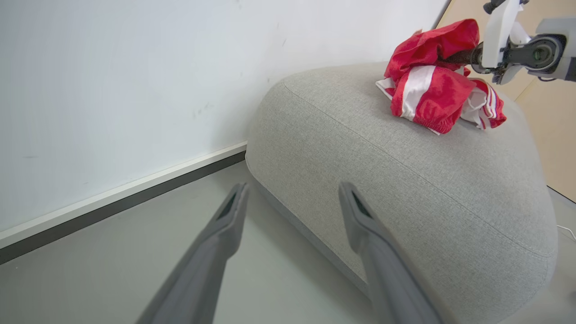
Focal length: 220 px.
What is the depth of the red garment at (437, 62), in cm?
35.0
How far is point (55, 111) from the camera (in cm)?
30.3
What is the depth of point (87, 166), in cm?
38.3
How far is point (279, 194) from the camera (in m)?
0.480
